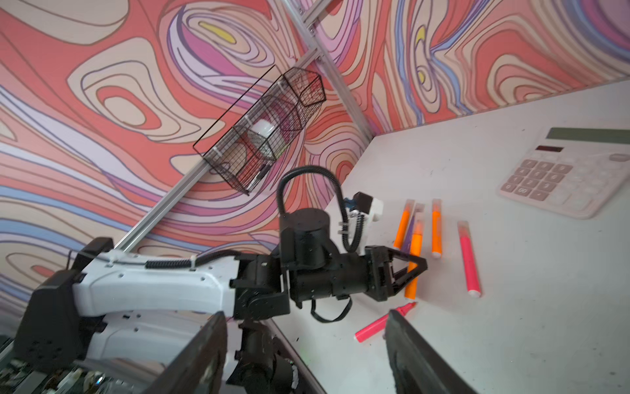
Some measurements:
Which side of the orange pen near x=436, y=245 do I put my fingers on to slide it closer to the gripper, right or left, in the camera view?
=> right
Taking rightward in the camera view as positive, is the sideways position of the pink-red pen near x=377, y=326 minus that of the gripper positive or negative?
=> positive
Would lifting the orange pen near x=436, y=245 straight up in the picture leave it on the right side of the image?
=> yes
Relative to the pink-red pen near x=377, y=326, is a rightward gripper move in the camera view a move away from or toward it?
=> toward
